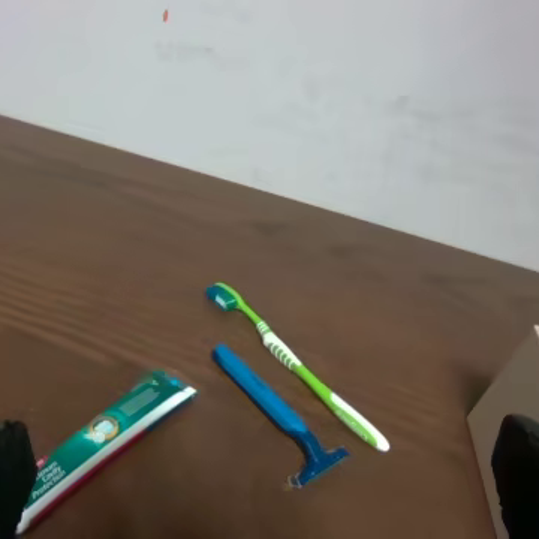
Question: Estimate how far from the lens the toothbrush at pixel (220, 292) is.
A: 40 cm B: 84 cm
Answer: A

Question: How far in front of the tool tip does the long blue handle at pixel (283, 416) sit along the gripper's axis, ignoring sideways offset?
A: 6 cm B: 9 cm C: 27 cm D: 16 cm
Answer: D

Question: fingertips—the teal toothpaste tube at pixel (160, 394) distance?
A: 21 cm B: 7 cm C: 12 cm D: 38 cm
Answer: A

Question: Relative to my gripper, is the long blue handle at pixel (283, 416) on the left or the right?
A: right B: left
Answer: A

Question: Please say if the toothbrush at pixel (220, 292) is on the left or right of the tool.
A: right B: left
Answer: B

